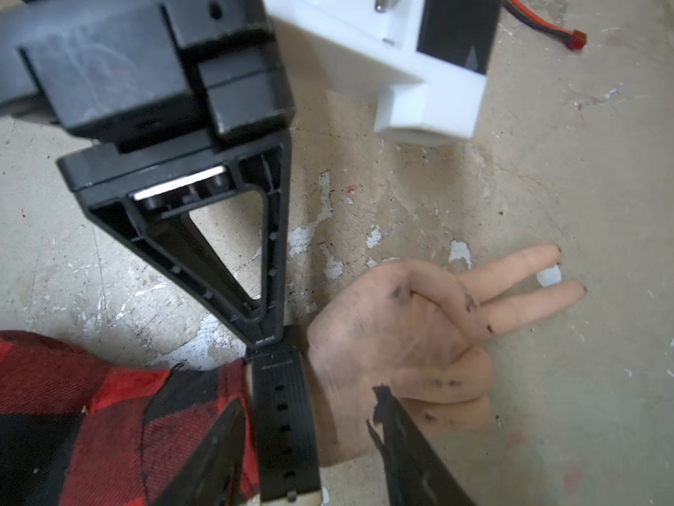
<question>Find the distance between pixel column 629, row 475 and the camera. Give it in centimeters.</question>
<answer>It's about 21.9 centimeters away.</answer>
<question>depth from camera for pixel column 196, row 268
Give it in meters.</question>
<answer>0.098 meters.</answer>
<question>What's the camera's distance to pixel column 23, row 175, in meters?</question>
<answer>Around 0.153 meters.</answer>
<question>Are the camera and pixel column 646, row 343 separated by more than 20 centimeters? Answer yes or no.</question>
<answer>yes</answer>
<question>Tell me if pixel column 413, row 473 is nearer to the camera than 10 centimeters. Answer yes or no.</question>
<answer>yes</answer>
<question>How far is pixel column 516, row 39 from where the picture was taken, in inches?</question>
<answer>Estimated at 9.9 inches.</answer>
